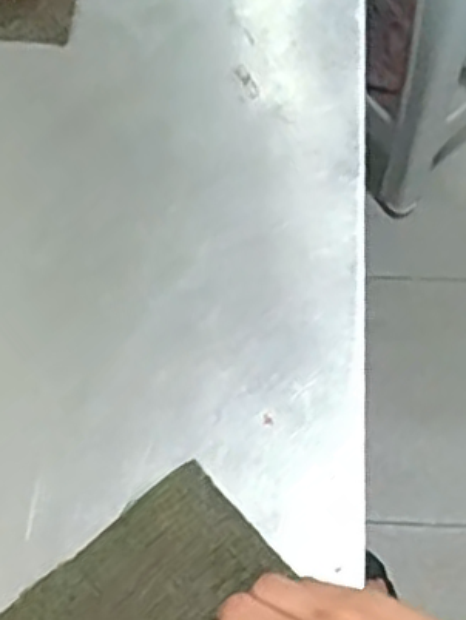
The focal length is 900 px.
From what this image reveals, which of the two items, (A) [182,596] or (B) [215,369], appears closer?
(A) [182,596]

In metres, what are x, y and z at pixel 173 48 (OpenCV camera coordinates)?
(-0.039, -0.162, 0.607)

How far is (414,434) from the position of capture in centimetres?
130.9

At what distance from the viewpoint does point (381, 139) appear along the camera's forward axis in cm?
139.3

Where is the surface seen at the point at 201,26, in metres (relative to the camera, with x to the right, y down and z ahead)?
(-0.021, -0.175, 0.608)

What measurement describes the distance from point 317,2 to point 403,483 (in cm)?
82.8

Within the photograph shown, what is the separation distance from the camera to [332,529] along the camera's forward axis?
0.458 metres

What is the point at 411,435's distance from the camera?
1.308m

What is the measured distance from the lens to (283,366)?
0.502 meters

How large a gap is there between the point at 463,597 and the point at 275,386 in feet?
2.705

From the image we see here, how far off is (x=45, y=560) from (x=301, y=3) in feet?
1.248

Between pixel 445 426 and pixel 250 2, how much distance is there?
84.5 cm

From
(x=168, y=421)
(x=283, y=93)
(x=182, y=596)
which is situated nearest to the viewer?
(x=182, y=596)

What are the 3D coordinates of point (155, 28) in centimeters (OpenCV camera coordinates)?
(-5.1, -17.5, 61.1)

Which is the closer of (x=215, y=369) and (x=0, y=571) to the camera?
(x=0, y=571)

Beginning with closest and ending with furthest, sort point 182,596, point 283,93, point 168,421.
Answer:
1. point 182,596
2. point 168,421
3. point 283,93

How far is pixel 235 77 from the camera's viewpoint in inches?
23.40

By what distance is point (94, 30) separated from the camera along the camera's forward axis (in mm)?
609

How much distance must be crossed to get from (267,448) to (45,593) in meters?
0.139

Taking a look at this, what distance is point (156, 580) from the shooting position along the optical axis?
440 millimetres

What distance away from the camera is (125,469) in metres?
0.474

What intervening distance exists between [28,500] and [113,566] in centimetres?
6.2

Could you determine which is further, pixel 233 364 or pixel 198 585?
pixel 233 364
